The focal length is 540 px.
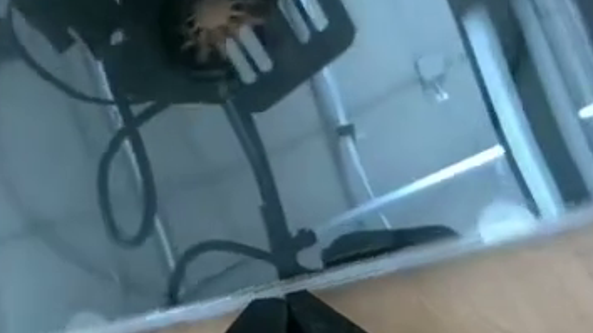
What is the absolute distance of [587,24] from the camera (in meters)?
0.114

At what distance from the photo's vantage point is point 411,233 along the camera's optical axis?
0.111 metres

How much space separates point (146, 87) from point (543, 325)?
99 millimetres

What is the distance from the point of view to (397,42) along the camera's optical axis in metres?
0.121

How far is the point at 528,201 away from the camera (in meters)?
0.109

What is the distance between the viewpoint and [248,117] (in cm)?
12.4

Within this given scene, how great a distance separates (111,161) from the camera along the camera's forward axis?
0.128 m

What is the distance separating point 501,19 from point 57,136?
0.341ft

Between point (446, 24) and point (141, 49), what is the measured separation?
0.070m

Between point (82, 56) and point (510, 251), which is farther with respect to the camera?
point (82, 56)

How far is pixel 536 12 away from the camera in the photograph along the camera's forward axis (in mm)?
117

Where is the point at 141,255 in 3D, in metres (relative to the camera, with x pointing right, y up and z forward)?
(-0.036, -0.020, 0.121)

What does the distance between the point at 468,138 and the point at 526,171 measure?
0.012 metres

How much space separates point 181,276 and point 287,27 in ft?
0.201

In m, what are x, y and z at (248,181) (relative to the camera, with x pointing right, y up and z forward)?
(-0.011, -0.003, 0.120)

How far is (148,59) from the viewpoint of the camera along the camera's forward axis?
0.133 metres

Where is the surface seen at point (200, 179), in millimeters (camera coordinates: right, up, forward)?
(-22, -3, 123)

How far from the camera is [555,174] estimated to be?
109 mm

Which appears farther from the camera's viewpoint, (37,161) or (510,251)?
(37,161)

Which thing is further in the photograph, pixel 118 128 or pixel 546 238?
pixel 118 128
